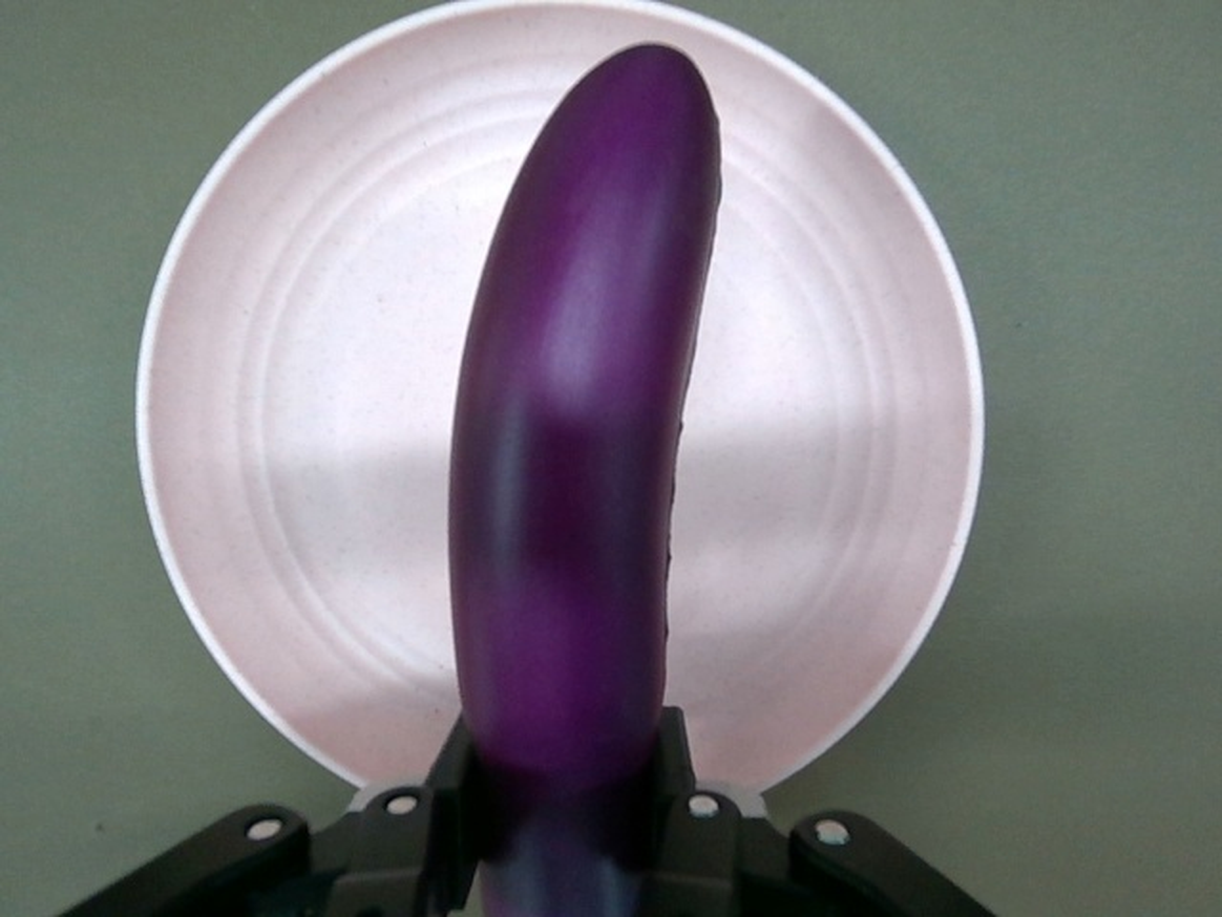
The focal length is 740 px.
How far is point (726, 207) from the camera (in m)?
0.18
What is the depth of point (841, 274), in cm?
17.7
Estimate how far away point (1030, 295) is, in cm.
18.7
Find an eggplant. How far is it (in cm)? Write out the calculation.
Pixel: (579, 348)
Opposite edges: (451, 464), (673, 490)
Apparent span = √((673 - 451)² + (490 - 464)²) = 224 px
Real span ≈ 3.4 cm
Distance from the camera = focal length · real span / apparent span = 740 · 3.4 / 224 = 11.2 cm
